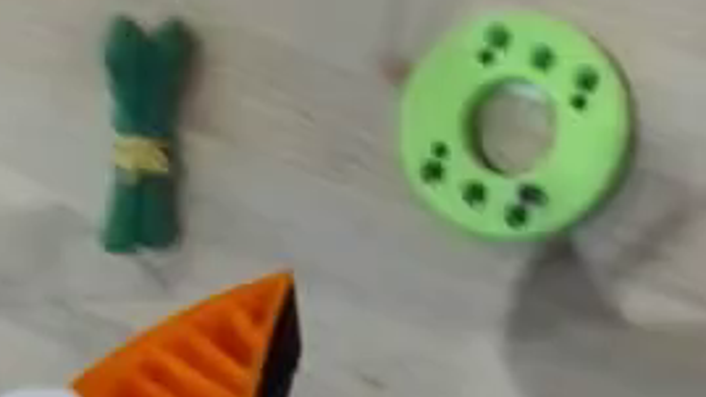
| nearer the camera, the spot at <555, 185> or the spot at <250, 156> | spot at <555, 185> |
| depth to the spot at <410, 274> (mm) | 395 |
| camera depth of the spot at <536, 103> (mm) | 376 |
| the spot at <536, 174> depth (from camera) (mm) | 356 |
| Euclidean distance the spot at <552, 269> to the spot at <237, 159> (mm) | 144 |
